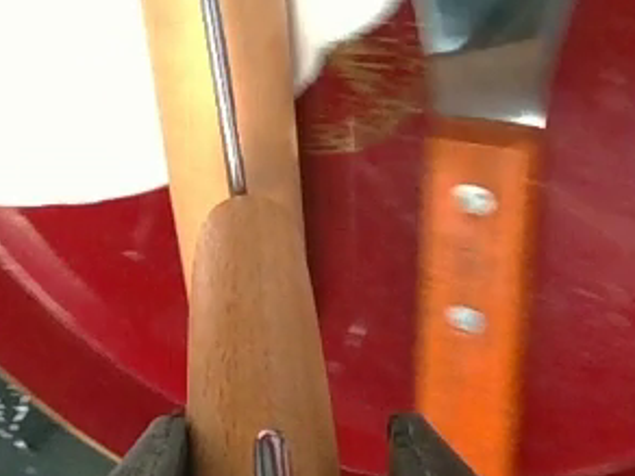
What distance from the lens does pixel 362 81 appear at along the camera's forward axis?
217 mm

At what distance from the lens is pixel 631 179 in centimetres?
20.2

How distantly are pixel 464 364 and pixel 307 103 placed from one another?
0.072m

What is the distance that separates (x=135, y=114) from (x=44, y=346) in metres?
0.092

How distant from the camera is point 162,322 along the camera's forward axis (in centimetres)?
28.6

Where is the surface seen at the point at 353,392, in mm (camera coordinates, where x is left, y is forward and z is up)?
(-10, 268, -44)

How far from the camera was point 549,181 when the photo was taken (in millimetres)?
210

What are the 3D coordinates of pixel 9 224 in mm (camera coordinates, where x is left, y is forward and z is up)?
(95, 290, 4)

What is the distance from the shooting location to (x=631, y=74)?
7.55 inches

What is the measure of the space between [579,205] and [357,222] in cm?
5.5

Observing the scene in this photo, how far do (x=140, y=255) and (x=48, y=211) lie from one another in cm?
3.2

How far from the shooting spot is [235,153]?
7.93 inches

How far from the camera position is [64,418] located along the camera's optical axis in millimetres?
289

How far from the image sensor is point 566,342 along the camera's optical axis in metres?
0.228

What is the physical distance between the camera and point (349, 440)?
0.276 metres

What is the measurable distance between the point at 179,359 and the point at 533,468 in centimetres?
11.1

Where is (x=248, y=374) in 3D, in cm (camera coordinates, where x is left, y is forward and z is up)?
(1.1, 14.9, -2.2)
